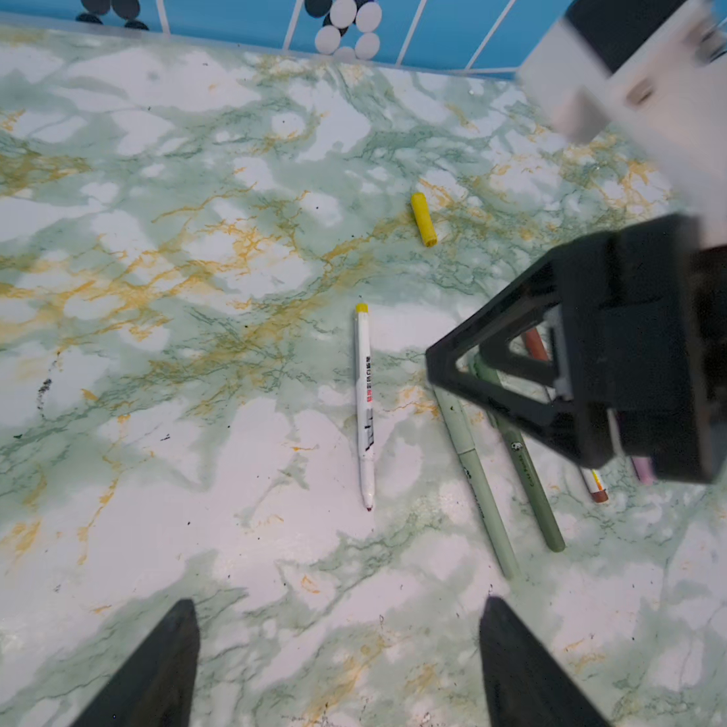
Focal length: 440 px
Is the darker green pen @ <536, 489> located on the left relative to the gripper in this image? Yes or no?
no
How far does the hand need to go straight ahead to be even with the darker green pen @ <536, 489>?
about 173mm
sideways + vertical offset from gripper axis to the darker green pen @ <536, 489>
139mm right; 119mm down
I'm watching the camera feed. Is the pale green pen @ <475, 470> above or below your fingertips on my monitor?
above
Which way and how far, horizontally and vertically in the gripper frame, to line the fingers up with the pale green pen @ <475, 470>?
94mm right; 102mm down
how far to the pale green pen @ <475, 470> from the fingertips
about 220mm
